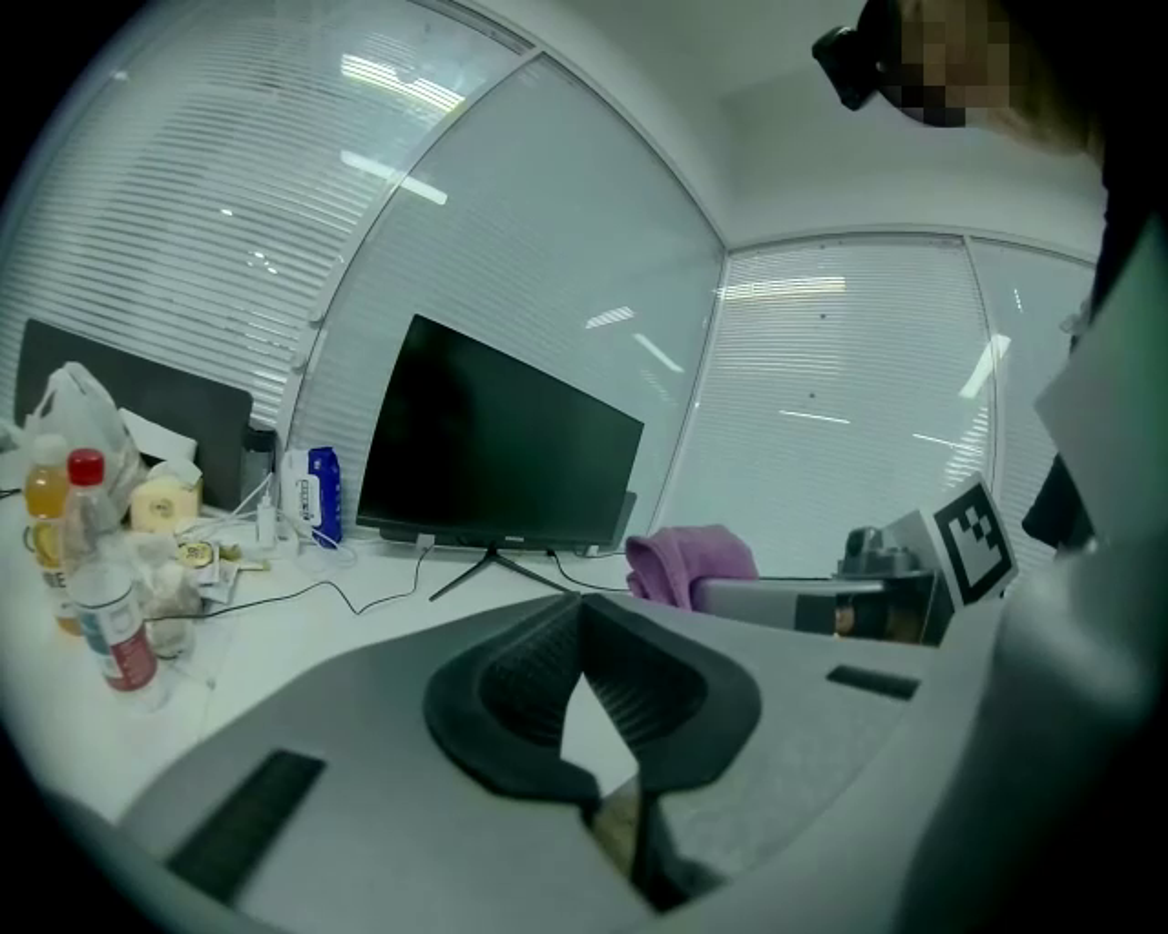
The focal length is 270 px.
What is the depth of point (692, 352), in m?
1.142
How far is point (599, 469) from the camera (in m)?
0.696
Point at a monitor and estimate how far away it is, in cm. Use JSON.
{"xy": [495, 455], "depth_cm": 52.0}
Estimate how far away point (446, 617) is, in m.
0.402
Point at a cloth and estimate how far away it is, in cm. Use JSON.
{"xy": [687, 557], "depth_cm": 15.8}
